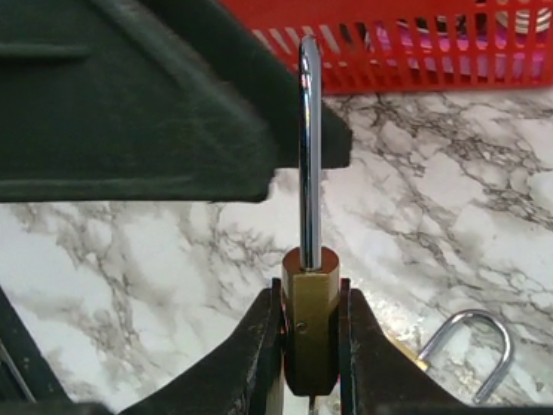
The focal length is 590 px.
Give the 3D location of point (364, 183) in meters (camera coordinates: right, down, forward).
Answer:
(0.079, -0.021, 0.512)

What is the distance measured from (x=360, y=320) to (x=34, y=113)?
7.0 centimetres

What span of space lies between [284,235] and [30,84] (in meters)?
0.426

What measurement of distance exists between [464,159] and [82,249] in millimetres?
380

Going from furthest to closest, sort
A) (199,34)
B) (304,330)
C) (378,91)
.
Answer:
(378,91)
(199,34)
(304,330)

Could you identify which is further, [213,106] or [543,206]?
[543,206]

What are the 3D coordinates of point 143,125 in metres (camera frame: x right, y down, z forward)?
(-0.021, -0.013, 0.095)

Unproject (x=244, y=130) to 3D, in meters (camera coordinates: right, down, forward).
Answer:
(-0.005, -0.012, 0.093)

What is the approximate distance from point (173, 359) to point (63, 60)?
439 mm

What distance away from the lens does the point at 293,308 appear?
0.386 ft

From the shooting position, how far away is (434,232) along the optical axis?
0.466 m

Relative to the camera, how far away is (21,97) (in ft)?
0.323

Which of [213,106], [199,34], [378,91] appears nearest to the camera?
[213,106]

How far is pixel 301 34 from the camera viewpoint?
48.1cm

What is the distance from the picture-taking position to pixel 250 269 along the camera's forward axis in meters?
0.516

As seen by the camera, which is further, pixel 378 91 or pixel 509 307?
pixel 378 91

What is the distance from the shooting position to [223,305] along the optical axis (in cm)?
51.0

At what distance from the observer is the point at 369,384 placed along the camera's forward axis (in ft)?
0.278

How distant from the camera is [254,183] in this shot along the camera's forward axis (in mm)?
94

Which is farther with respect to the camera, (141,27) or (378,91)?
(378,91)

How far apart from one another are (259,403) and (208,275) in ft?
1.469

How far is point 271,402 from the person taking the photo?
0.100 meters

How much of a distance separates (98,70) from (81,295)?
1.692 ft
